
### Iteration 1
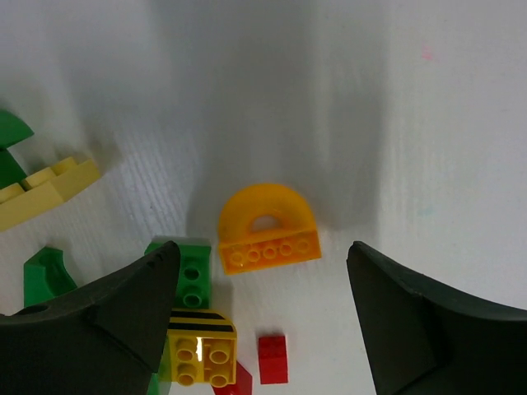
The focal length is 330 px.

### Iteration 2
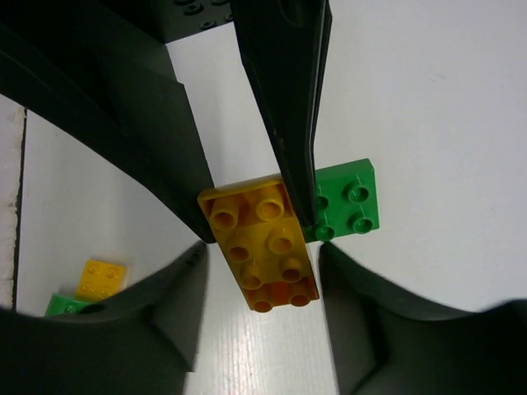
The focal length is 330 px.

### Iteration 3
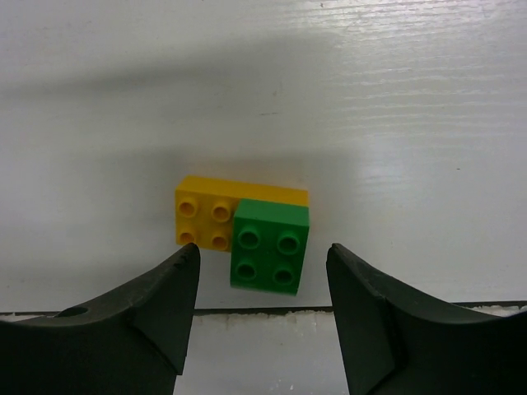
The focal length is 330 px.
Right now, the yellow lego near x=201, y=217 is 3.0 cm from the gripper tips.
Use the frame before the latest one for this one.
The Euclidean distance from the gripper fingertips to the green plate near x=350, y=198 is 4.8 cm.
